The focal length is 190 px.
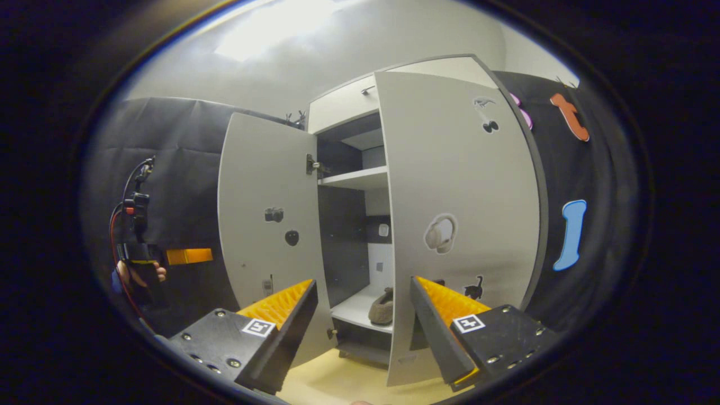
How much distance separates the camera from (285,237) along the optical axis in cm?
37.3

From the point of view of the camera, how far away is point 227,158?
10.44 inches

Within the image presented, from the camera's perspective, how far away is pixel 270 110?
3.078 ft

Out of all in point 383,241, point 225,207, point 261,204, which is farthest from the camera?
point 383,241

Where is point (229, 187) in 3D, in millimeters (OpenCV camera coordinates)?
(-245, -41, 272)

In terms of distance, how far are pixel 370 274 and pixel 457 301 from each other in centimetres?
64.7

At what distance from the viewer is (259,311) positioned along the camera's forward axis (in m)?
0.08

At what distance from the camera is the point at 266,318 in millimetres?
79

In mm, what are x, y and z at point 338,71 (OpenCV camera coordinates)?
(-178, -1204, 1041)

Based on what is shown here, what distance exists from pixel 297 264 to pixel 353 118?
1.354 feet

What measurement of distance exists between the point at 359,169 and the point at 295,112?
2.704 feet

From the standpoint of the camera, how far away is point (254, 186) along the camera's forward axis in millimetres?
318

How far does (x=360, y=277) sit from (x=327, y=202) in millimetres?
352

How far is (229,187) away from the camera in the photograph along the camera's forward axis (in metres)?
0.27

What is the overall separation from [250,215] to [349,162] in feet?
1.30

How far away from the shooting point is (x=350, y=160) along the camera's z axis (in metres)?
0.61

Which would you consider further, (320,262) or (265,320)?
(320,262)

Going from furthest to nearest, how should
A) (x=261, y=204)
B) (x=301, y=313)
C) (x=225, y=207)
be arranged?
1. (x=261, y=204)
2. (x=225, y=207)
3. (x=301, y=313)

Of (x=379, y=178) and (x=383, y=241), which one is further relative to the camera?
(x=383, y=241)

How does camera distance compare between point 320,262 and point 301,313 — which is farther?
point 320,262

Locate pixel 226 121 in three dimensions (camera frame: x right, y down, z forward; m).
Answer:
(-0.605, -0.436, 0.559)

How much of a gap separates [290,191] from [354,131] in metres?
0.24

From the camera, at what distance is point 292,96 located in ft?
3.46
